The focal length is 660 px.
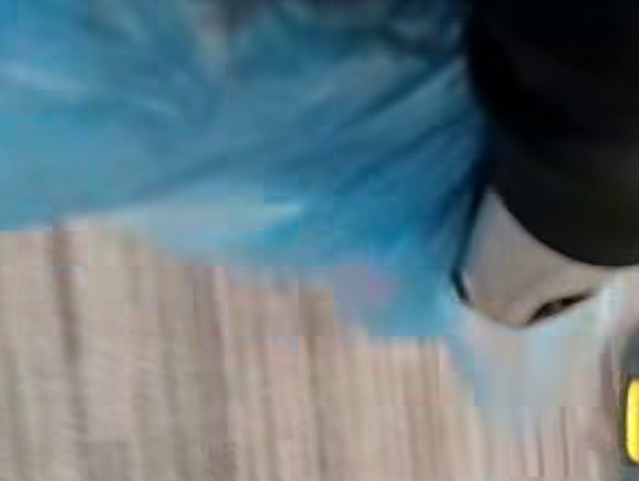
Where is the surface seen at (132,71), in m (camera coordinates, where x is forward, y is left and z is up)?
(0.090, 0.024, 0.022)

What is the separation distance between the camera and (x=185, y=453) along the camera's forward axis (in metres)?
0.65

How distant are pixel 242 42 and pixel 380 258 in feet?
0.18

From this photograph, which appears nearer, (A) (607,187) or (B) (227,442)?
(A) (607,187)

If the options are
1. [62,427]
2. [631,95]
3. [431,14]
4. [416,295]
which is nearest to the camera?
[631,95]

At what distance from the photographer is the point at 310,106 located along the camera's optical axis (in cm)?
9.4

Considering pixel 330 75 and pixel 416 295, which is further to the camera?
pixel 416 295

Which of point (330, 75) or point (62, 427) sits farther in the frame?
point (62, 427)

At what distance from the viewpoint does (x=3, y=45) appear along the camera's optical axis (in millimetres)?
86

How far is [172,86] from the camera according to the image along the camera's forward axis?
0.302 ft

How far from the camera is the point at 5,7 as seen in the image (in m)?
0.08

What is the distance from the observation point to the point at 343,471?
0.77 metres

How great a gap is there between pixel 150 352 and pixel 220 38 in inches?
22.82

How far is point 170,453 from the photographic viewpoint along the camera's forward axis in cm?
64.5

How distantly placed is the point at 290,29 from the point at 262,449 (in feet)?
2.19

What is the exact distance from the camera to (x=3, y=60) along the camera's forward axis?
0.09 m

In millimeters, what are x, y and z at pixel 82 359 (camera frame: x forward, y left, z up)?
(597, 203, -103)

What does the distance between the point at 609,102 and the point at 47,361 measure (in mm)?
594

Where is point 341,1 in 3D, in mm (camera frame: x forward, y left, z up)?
(81, -3, 29)

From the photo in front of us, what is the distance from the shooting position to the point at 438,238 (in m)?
0.12

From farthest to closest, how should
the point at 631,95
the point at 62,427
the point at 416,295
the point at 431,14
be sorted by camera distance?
the point at 62,427, the point at 416,295, the point at 431,14, the point at 631,95

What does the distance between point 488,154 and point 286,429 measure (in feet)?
2.20

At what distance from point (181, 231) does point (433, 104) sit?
0.171ft
